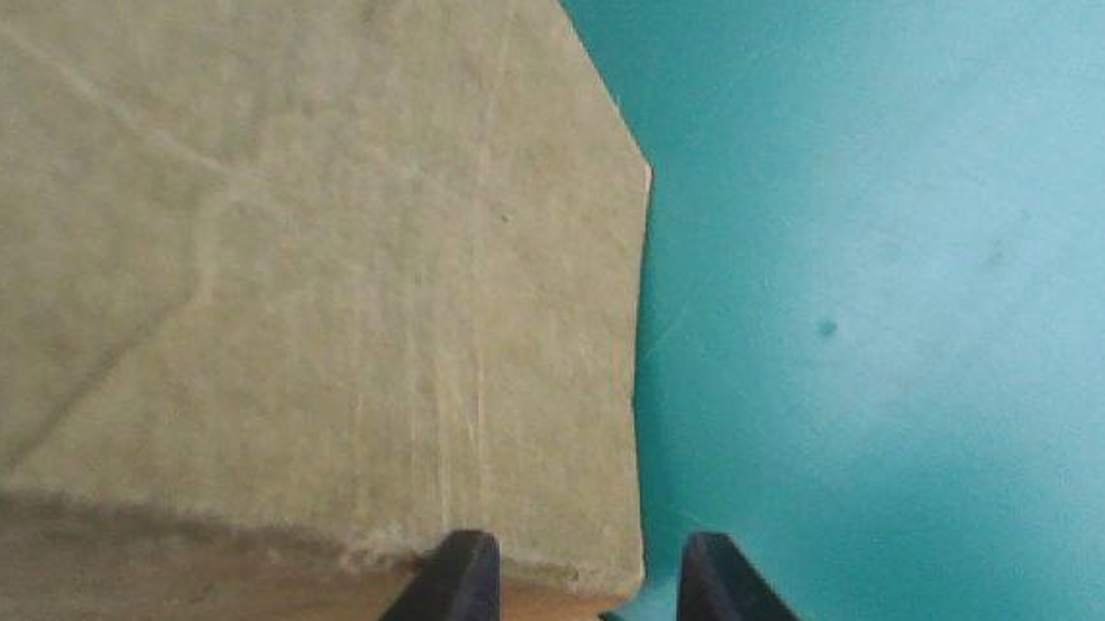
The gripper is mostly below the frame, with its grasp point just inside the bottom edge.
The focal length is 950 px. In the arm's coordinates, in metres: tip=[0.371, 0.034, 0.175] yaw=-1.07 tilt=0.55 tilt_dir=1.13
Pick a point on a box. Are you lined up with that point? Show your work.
Box: at (254, 222)
Where the gripper would land: (732, 521)
Offset right in the picture ≈ -0.027 m
Offset up in the picture ≈ 0.043 m
Picture right, in the arm's axes = (cos(yaw), sin(yaw)) = (cos(-1.07), sin(-1.07)) = (0.480, -0.877)
Picture up, in the arm's axes = (-sin(yaw), cos(yaw)) = (0.877, 0.480)
Move = offset right × picture right + offset up × picture up = -0.027 × (0.480, -0.877) + 0.043 × (0.877, 0.480) = (0.025, 0.044) m
Goal = tip + move = (0.371, 0.034) + (0.025, 0.044) = (0.396, 0.078) m
Length of the move = √(0.025² + 0.044²) = 0.051 m
Lined up (within 0.02 m)? 0.051 ≥ 0.02, so no
